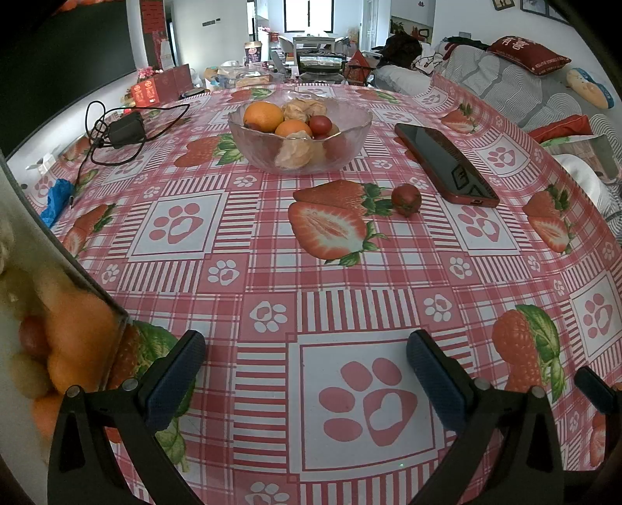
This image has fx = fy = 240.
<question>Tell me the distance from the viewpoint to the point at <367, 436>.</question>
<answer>0.084 m</answer>
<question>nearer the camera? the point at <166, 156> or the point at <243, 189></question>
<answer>the point at <243, 189></answer>
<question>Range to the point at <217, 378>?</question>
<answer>0.100 m</answer>
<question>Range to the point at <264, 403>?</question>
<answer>0.094 m</answer>
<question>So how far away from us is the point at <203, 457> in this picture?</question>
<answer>0.076 m</answer>
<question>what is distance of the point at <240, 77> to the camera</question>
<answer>0.647 m</answer>
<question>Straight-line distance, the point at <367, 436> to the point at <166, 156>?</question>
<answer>0.317 m</answer>
